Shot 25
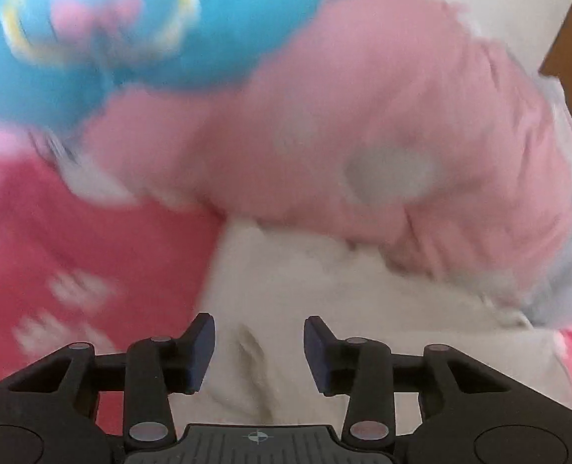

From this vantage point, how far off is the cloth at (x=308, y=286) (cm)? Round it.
33 cm
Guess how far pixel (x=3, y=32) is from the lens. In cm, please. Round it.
17 cm
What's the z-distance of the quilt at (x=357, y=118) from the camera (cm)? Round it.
28 cm
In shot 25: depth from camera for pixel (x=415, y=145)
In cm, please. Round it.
30 cm
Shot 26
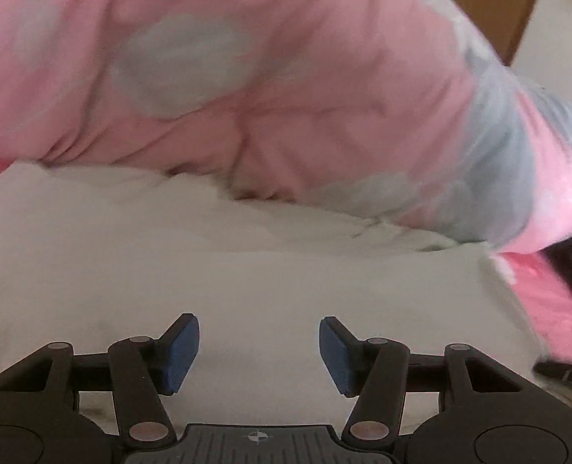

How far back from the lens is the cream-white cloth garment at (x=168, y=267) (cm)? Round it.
21 cm
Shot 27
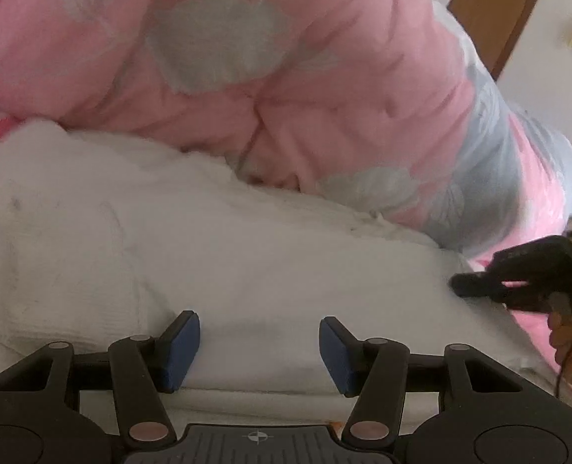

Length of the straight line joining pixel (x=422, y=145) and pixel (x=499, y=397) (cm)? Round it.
29 cm
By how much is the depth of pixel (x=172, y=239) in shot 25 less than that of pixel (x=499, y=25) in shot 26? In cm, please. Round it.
140 cm
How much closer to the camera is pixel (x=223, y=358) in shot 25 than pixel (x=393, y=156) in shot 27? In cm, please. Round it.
10 cm
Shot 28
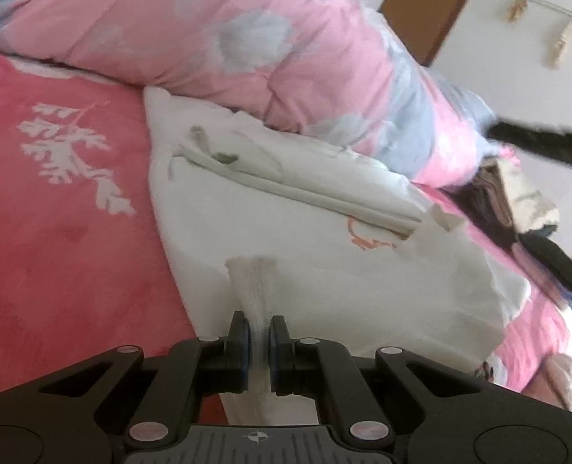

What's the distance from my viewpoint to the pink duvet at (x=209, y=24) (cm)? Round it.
37 cm
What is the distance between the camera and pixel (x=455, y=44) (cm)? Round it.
199 cm
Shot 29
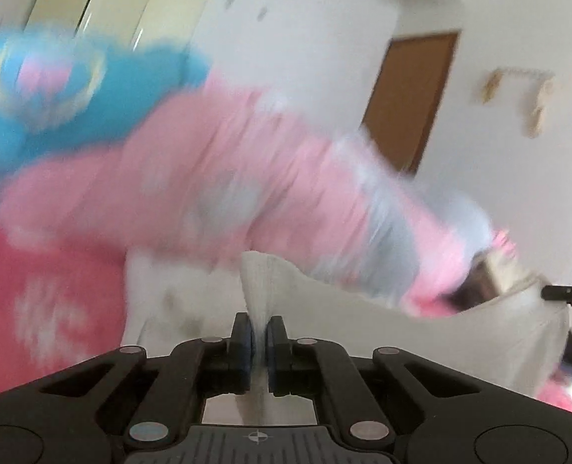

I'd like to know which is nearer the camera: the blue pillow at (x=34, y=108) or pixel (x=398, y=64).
The blue pillow at (x=34, y=108)
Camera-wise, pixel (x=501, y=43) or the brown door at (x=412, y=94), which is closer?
Pixel (x=501, y=43)
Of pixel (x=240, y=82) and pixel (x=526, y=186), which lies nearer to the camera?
Pixel (x=526, y=186)
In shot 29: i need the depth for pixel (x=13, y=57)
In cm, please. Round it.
28 cm
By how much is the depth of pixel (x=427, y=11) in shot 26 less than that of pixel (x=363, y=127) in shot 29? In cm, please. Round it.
280 cm
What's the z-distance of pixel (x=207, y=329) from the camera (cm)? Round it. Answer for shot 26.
18 cm
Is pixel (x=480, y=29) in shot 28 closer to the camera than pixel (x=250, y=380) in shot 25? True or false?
False
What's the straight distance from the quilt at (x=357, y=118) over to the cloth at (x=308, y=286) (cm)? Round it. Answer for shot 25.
15 cm
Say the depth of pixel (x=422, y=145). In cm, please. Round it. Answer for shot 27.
32 cm
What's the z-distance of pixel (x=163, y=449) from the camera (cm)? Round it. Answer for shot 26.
6 cm
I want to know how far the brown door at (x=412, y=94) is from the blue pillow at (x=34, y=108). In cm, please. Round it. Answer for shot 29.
271 cm
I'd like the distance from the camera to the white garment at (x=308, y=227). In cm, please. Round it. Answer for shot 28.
30 cm
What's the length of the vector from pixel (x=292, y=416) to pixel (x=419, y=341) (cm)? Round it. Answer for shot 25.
17 cm
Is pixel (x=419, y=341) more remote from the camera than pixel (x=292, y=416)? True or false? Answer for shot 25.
True
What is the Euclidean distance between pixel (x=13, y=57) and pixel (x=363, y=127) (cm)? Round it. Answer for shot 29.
302 cm
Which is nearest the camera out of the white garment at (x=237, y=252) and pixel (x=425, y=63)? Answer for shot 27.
The white garment at (x=237, y=252)
